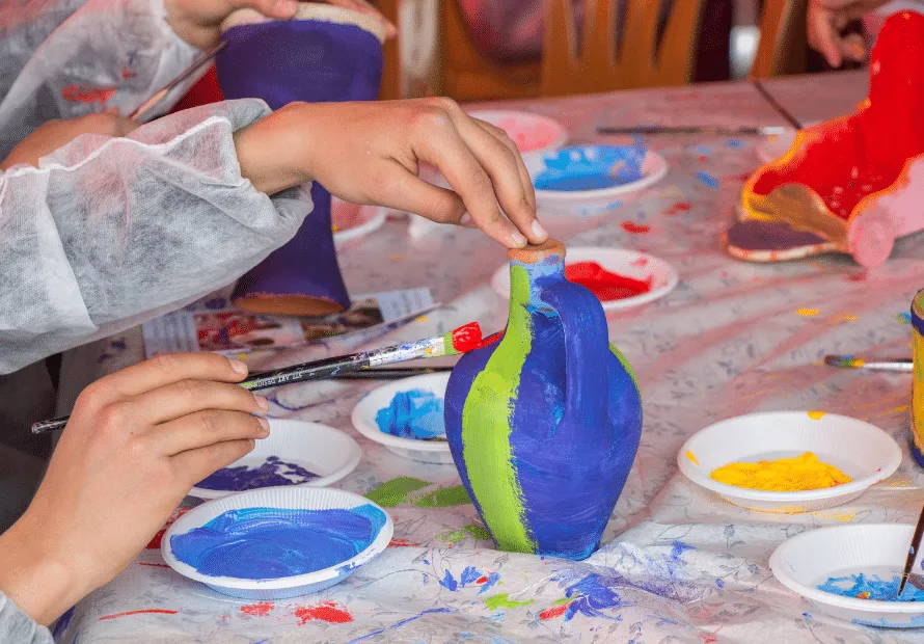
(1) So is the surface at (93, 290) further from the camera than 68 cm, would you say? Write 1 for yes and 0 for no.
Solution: 1
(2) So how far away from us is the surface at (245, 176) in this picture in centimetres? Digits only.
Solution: 94.2
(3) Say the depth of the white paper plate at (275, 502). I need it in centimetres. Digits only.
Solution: 90.2
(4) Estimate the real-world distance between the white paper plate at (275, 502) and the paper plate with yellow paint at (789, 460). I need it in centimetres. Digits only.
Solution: 28.4
